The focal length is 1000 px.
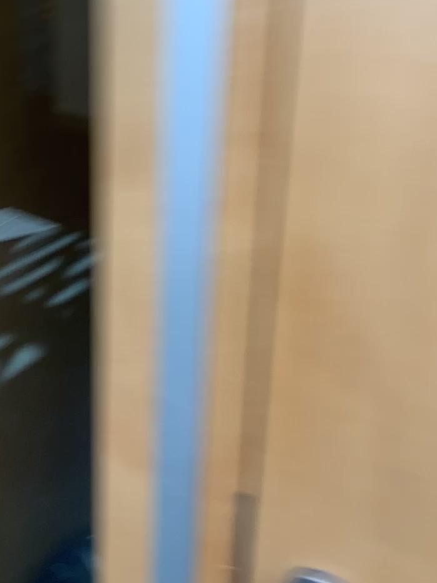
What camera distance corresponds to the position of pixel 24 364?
4.83 ft

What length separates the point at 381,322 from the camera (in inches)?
22.7

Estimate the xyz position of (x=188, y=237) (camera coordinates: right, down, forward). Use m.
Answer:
(-0.02, -0.03, 0.63)

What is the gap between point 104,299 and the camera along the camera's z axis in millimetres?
749

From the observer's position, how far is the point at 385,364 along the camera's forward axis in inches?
23.1

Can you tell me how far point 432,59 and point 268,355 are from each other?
224mm

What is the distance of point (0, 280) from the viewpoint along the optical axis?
1.16 m

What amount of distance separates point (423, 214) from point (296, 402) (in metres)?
0.16

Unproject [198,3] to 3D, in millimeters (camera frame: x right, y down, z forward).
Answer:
(-11, -165, 559)

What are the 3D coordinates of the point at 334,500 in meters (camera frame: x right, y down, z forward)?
(0.07, 0.13, 0.65)

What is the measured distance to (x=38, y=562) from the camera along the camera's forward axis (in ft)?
5.52

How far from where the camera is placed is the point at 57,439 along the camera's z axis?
161 cm

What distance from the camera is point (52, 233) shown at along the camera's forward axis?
1291 mm

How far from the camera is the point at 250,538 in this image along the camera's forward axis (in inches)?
27.9
